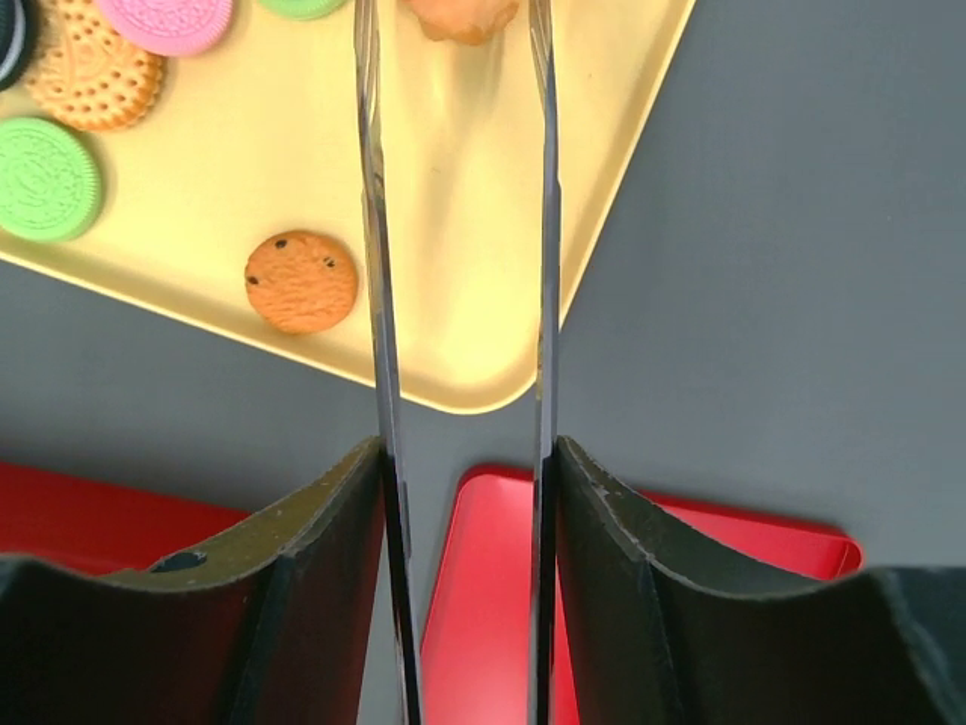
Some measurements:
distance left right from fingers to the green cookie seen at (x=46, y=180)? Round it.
Looks like 6 in left.
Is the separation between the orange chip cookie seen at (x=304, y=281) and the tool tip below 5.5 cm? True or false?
False
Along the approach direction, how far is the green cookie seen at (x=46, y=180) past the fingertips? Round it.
Approximately 4 in.
